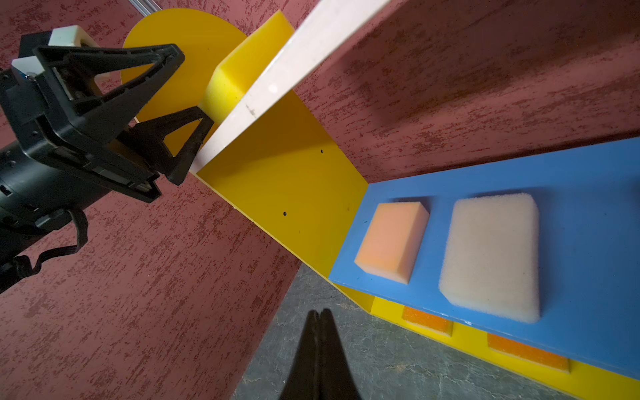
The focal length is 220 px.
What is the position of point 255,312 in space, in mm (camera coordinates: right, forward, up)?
(-182, 687, -337)

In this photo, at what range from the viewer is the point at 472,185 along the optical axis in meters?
0.301

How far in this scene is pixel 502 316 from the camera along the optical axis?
0.195 m

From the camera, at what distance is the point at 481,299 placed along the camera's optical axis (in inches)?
7.79

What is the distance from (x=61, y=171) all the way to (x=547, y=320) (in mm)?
372

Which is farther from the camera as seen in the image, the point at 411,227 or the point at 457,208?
the point at 411,227

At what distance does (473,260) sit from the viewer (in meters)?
0.219

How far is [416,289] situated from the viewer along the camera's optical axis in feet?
0.881

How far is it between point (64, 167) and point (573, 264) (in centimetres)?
37.9

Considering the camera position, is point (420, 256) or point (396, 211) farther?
point (396, 211)

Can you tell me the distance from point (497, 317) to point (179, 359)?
2.242 feet

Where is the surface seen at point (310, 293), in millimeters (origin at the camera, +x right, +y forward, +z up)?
(-14, 609, -251)

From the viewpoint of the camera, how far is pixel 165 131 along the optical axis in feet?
0.727

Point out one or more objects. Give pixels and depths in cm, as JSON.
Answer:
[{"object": "pale sponge", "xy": [492, 256], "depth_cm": 20.9}, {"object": "peach sponge", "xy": [392, 241], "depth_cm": 29.8}]

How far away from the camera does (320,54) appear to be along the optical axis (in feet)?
0.257

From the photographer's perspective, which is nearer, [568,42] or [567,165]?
[567,165]

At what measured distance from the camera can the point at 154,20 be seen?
0.869 ft

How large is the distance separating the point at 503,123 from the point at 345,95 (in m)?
0.287
